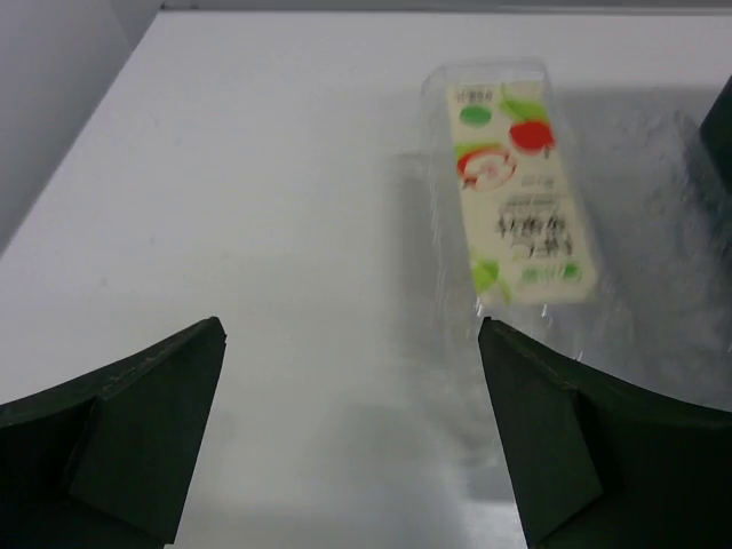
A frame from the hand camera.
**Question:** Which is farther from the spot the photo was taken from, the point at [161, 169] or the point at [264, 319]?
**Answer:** The point at [161, 169].

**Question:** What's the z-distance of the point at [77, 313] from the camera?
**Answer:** Roughly 28.0 cm.

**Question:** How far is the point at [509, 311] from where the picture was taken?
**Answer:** It's roughly 18.5 cm from the lens.

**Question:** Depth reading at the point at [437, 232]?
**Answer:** Its depth is about 29.8 cm.

